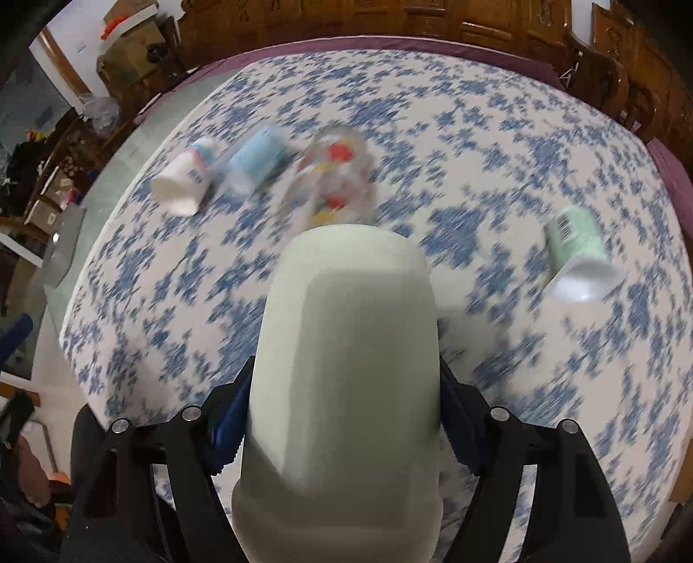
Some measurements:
Query: How far into the scene is point x=289, y=346, counting from the camera? Answer in a sentence.
Result: The distance between the camera and point x=289, y=346 comes out to 82mm.
Query: Under 110mm from the camera, point x=194, y=181? (yes/no)
Result: no
Query: Is it the case that point x=241, y=293 is closer to the camera than point x=205, y=121? (yes/no)
Result: yes
